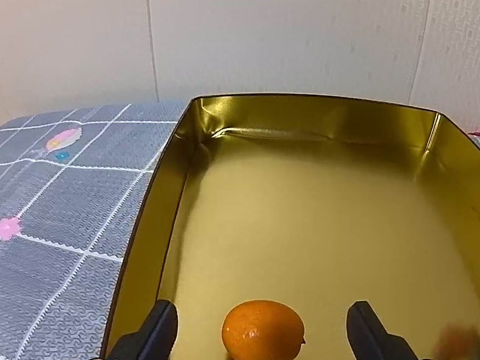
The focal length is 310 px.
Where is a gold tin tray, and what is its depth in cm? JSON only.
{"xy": [312, 204], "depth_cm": 24.7}
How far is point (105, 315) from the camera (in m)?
0.17
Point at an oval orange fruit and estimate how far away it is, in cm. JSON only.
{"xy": [262, 333], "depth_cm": 13.4}
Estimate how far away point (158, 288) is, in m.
0.18
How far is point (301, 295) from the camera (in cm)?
18.6
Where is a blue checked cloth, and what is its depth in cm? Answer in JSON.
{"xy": [3, 274], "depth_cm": 18.1}
